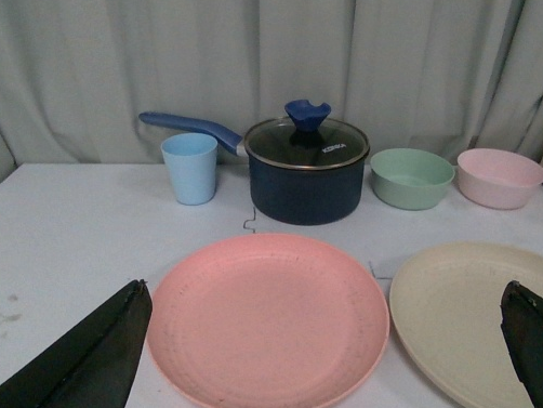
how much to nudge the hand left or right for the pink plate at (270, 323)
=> 1.5 centimeters left
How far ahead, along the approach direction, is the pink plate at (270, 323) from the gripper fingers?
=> Around 22.9 centimeters
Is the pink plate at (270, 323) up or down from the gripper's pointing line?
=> Down
